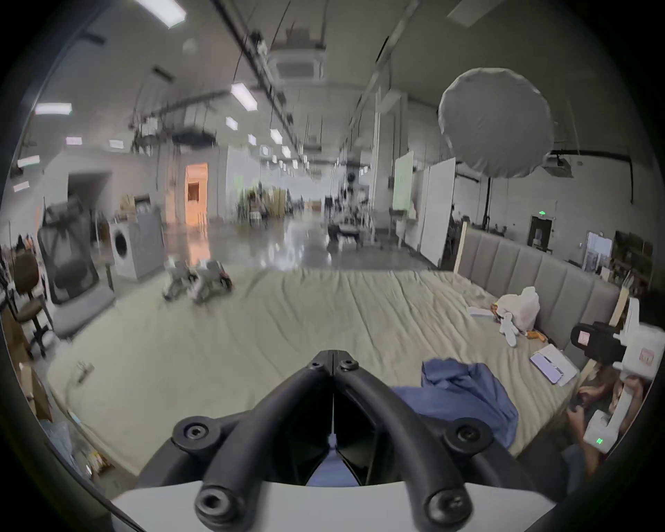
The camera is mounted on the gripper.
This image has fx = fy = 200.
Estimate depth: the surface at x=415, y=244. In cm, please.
approx. 384.0 cm
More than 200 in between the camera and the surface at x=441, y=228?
nope
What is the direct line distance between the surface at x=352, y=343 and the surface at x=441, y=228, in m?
approx. 2.873 m
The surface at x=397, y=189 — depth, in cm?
approx. 425.2 cm
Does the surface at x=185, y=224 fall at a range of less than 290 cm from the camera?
nope
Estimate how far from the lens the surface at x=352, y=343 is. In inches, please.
approx. 22.6 in
